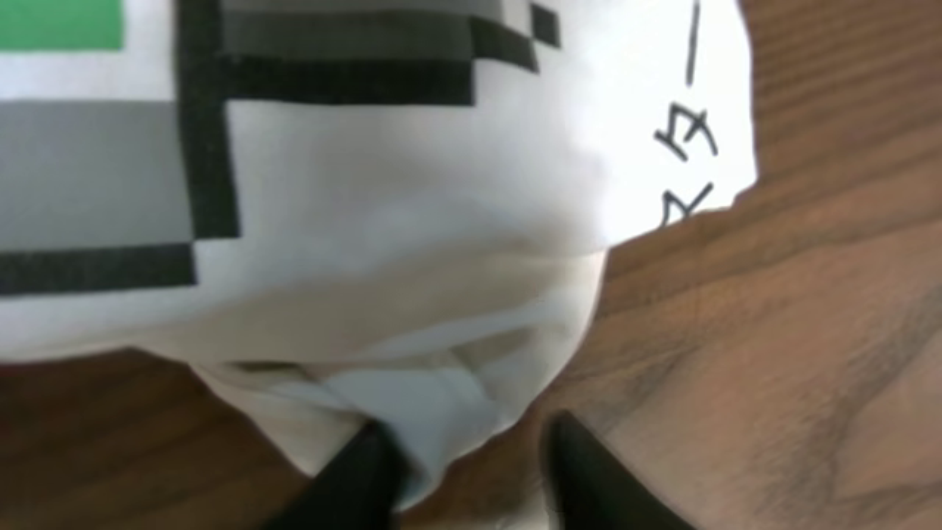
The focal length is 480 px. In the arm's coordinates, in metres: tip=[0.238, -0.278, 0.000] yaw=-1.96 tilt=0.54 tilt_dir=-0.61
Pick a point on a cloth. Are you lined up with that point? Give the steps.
Cloth: pixel (328, 184)
Where the gripper would land: (469, 434)
Offset right in the image ≈ -0.024 m
Offset up in the image ≈ 0.042 m
Image right, in the arm's axes = (cos(yaw), sin(yaw)) = (cos(-1.96), sin(-1.96)) = (-0.379, -0.925)
Image up, in the arm's axes = (-sin(yaw), cos(yaw)) = (0.925, -0.379)
Move = offset right × image right + offset up × image up = -0.024 × (-0.379, -0.925) + 0.042 × (0.925, -0.379) = (0.048, 0.006) m
Goal = tip + move = (0.238, -0.278) + (0.048, 0.006) = (0.286, -0.272) m
Distance to move = √(0.048² + 0.006²) = 0.048 m
Lined up (within 0.02 m)? 0.048 ≥ 0.02, so no
